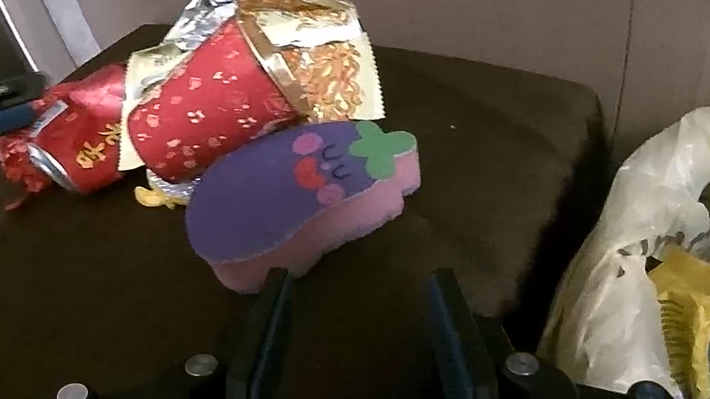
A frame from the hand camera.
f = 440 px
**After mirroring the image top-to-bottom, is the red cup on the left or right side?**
left

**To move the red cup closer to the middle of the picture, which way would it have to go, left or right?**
right

